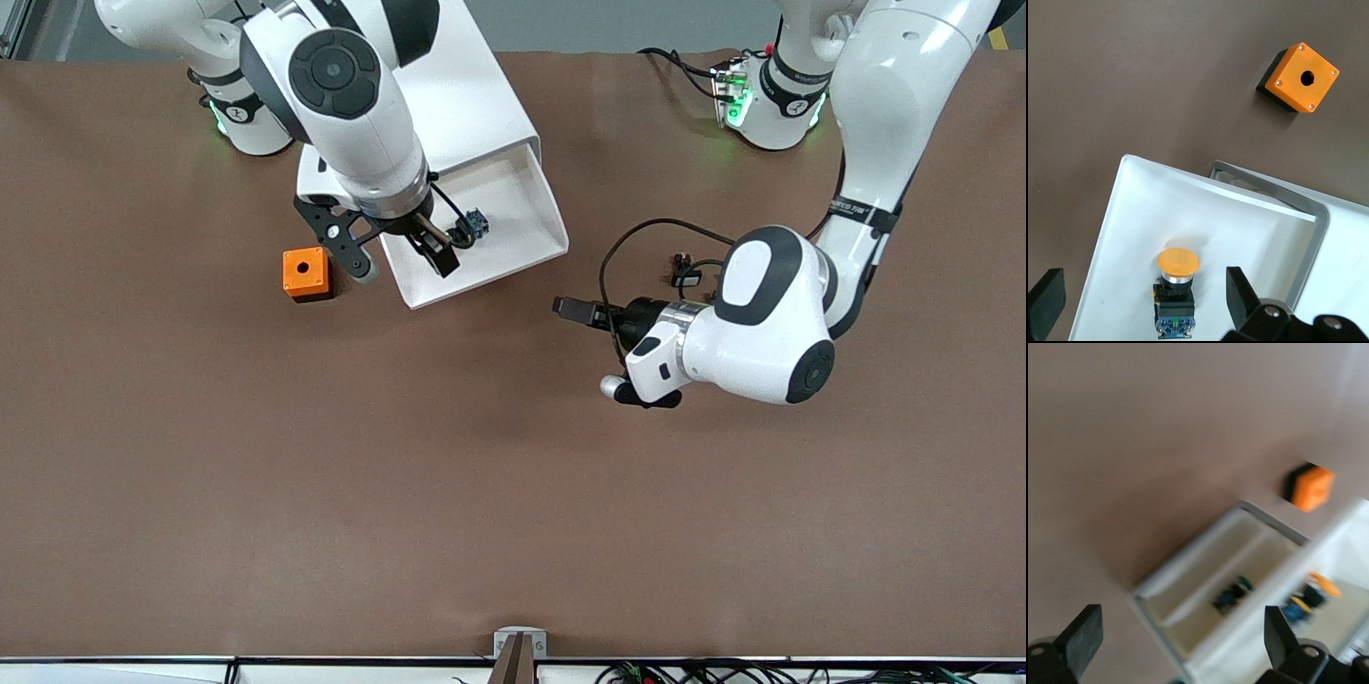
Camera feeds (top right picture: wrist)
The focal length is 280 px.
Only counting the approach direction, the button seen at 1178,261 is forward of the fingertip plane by 0.08 metres.
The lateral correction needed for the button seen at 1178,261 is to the right.
